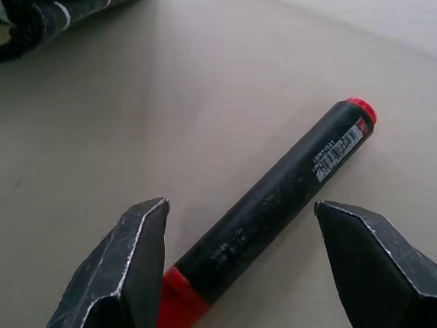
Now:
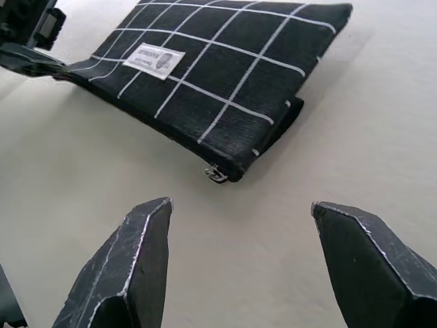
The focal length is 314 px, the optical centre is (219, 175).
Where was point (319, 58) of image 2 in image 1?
moved
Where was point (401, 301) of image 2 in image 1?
on the gripper
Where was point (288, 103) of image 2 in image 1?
moved
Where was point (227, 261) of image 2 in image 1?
out of view
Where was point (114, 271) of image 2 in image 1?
on the gripper
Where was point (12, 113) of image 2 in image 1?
out of view
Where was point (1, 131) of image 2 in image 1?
out of view
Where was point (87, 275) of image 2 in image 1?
on the gripper
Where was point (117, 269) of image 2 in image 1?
on the gripper
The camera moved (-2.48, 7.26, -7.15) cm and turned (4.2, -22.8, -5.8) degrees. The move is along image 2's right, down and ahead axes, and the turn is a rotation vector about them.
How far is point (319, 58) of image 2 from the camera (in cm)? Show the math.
Same point in image 1: it moved, so can't triangulate
Depth ≈ 17.9 cm
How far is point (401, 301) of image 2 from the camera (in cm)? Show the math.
Same point in image 1: it moves with the camera, so can't triangulate
Depth ≈ 6.0 cm
